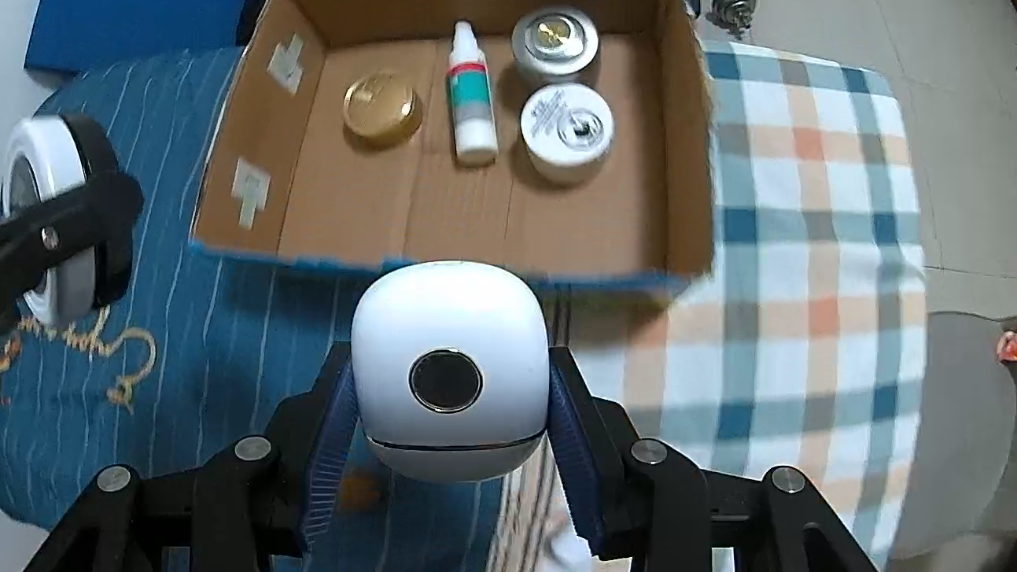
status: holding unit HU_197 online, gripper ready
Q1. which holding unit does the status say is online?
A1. the holding unit that's online is HU_197.

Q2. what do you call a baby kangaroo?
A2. a baby kangaroo is called a joey.

Q3. which one closer to camera, the plaid cloth at 815,186 or the white rounded case at 448,374? Answer in JSON.
A3. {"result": "white rounded case"}

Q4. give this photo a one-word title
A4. gripping

Q5. Teleop here, how wide is the white rounded case at 448,374 so I can set the jaws in mm? Answer in JSON.
A5. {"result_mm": 45}

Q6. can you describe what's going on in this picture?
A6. a black gripper is holding a rounded white case with a dark circle on its front, just in front of an open cardboard box. a few small containers and a bottle sit in the box, which rests on blue striped and checkered cloths.

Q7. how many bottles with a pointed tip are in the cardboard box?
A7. there's one bottle with a pointed tip in the box.

